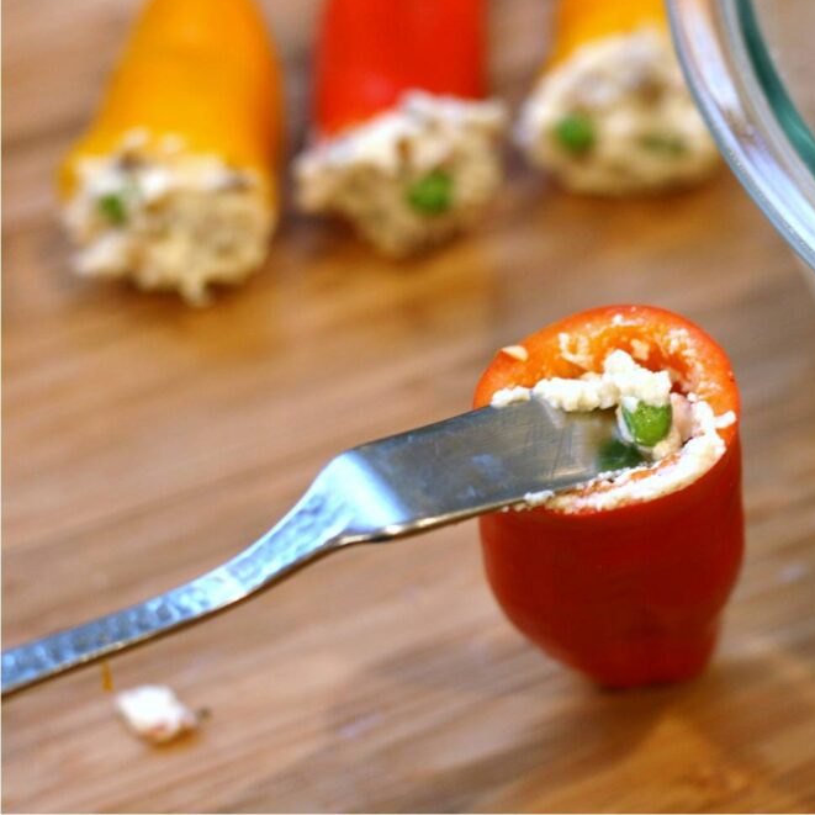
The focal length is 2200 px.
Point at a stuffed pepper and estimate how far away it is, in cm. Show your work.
Location: (640, 511)
Endpoints: (618, 686), (633, 306)
Apparent size = √((633 - 618)² + (686 - 306)²) = 380 px
Real size ≈ 5.3 cm
Distance from the camera = focal length × real size / apparent size = 2200 × 5.3 / 380 = 30.7 cm
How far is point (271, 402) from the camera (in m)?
0.394
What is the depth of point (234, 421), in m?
0.391
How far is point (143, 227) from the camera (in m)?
0.401
